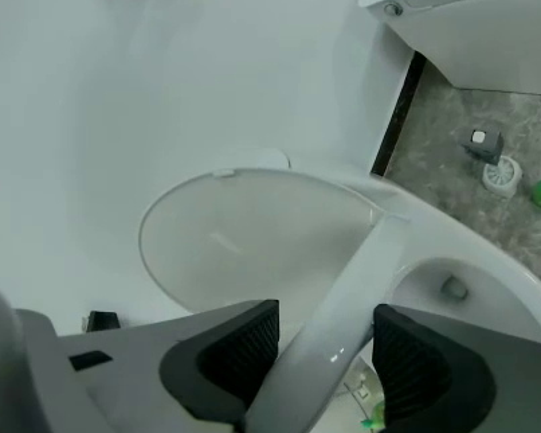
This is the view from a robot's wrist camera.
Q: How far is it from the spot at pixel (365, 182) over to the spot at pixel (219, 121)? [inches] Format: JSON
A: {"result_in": 15.9}
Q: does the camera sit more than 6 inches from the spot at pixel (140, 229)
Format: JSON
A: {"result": true}
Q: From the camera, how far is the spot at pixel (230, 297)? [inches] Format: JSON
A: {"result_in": 15.2}
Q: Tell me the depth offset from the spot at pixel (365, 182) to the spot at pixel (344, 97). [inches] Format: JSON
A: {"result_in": 9.0}
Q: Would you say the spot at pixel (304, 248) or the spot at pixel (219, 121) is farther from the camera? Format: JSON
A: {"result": "spot at pixel (219, 121)"}
